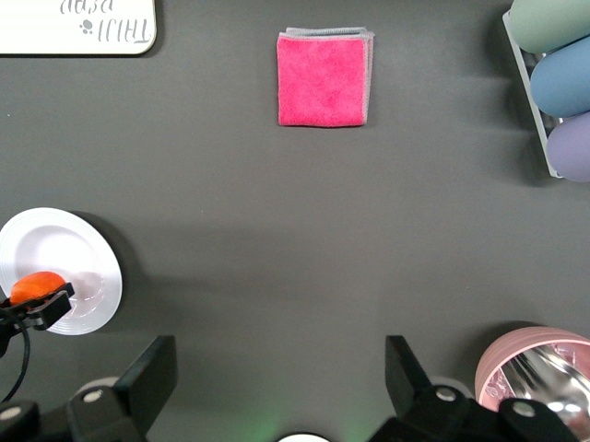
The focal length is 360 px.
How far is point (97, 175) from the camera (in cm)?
55.6
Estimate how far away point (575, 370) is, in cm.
49.6
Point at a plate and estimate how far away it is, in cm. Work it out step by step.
Location: (88, 243)
Opposite edges: (6, 225), (114, 314)
Span in pixels = sqrt((114 - 6)^2 + (314 - 225)^2) = 140 px
Real span: about 22.4 cm
Depth = focal length * real span / span in pixels = 360 * 22.4 / 140 = 57.6 cm
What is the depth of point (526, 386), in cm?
50.6
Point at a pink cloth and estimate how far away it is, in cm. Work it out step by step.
Location: (323, 77)
Opposite edges: (325, 29), (325, 127)
Span in pixels = 127 - 29 = 98 px
Real span: about 12.5 cm
Depth = focal length * real span / span in pixels = 360 * 12.5 / 98 = 45.9 cm
